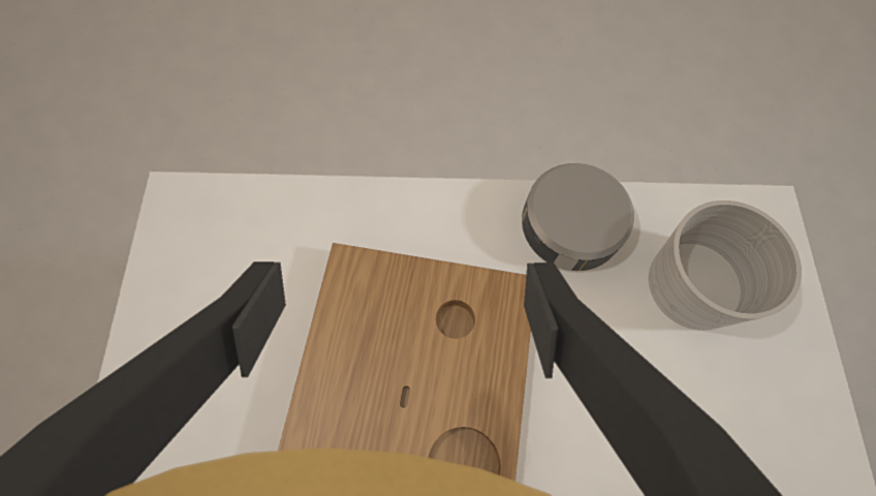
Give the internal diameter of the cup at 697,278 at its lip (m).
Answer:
0.082 meters
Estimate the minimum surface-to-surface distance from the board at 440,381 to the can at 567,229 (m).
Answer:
0.021 meters
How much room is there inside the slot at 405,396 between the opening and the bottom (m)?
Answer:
0.009 meters
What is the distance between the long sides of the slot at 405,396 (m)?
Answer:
0.006 meters
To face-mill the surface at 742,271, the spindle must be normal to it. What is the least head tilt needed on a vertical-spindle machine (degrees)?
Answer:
83 degrees
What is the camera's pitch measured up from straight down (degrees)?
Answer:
22 degrees
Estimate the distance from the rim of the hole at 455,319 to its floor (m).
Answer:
0.015 meters
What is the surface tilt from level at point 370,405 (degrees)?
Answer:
0 degrees
